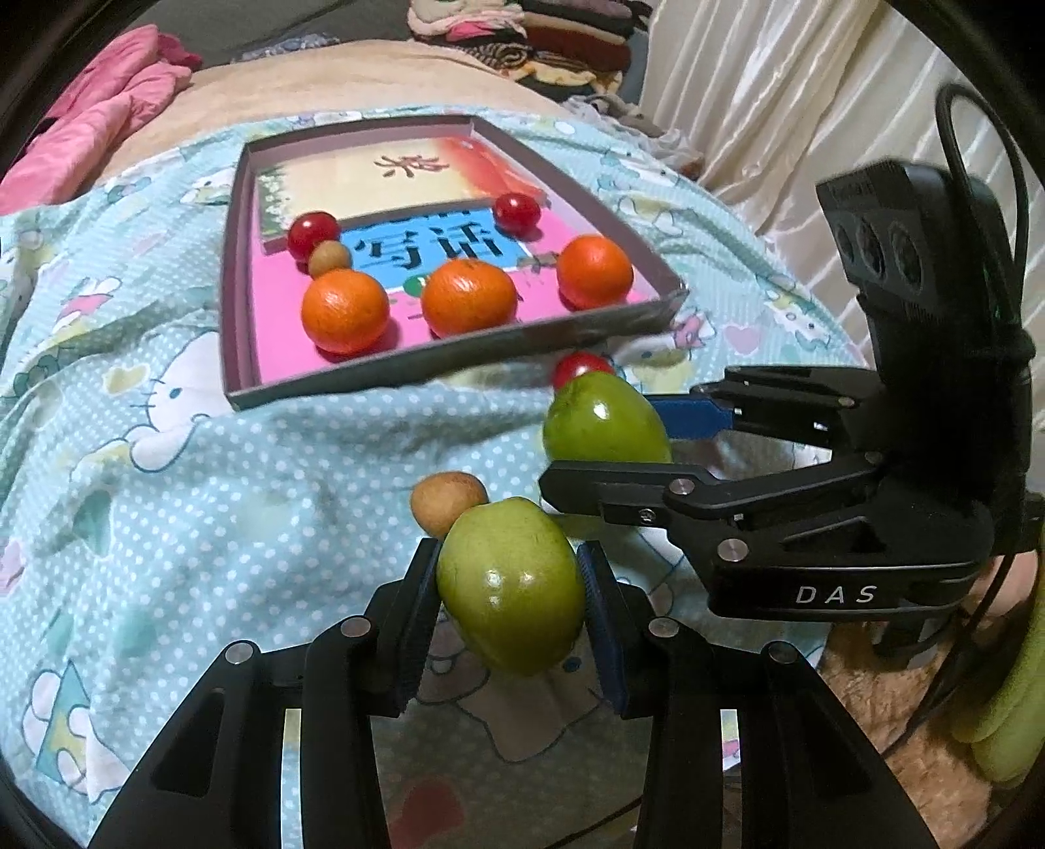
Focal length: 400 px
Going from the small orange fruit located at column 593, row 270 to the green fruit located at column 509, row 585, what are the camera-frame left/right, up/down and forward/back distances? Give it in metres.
Left 0.040 m; down 0.121 m; back 0.092 m.

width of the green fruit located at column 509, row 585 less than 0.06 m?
Yes.

